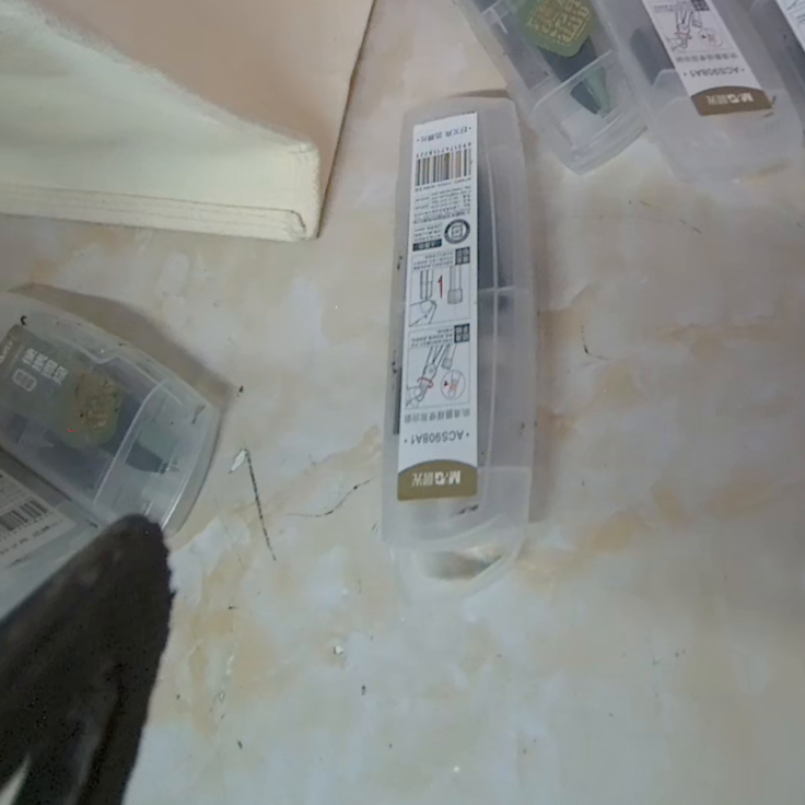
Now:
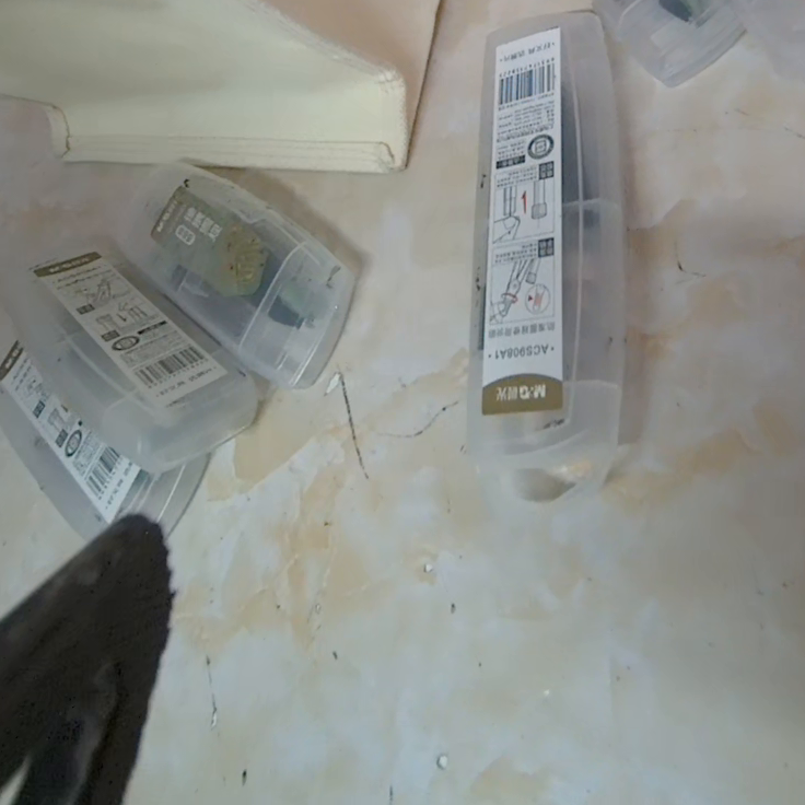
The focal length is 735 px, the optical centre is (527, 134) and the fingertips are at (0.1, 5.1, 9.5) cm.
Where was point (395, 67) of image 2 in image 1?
[309, 138]
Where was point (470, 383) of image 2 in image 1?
[384, 464]
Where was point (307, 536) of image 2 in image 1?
[210, 621]
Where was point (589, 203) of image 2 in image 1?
[503, 290]
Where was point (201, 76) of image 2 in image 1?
[98, 134]
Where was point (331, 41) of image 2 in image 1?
[247, 118]
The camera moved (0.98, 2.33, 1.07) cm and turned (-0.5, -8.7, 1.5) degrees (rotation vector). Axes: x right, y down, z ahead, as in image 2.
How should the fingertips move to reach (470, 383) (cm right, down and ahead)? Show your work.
In image 1: (384, 464)
Lens distortion: small, but non-square pixels can throw off triangulation
Estimated depth ≈ 20.5 cm
Right of the camera ≈ -1.6 cm
Down from the camera ≈ 6.5 cm
Offset = (right, down, depth) - fingertips = (-1.6, 6.5, 20.5) - (0.1, 5.1, 9.5) = (-1.7, 1.4, 11.0) cm
If I closed now, would that point be between the fingertips? no
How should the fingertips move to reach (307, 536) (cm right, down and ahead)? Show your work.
In image 1: (210, 621)
Lens distortion: small, but non-square pixels can throw off triangulation
Estimated depth ≈ 23.1 cm
Right of the camera ≈ -6.9 cm
Down from the camera ≈ 11.8 cm
Offset = (right, down, depth) - fingertips = (-6.9, 11.8, 23.1) - (0.1, 5.1, 9.5) = (-7.0, 6.7, 13.6) cm
If I closed now, would that point be between the fingertips? no
